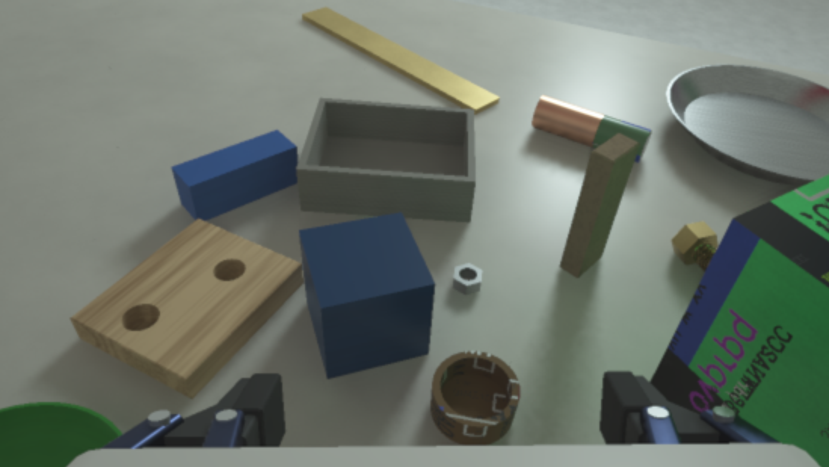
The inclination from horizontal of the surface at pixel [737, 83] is 40°.
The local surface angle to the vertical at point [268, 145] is 90°.
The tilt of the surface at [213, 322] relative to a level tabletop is 0°.
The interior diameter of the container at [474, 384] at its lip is 2.7 centimetres.
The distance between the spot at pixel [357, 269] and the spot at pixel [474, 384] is 6.6 centimetres.
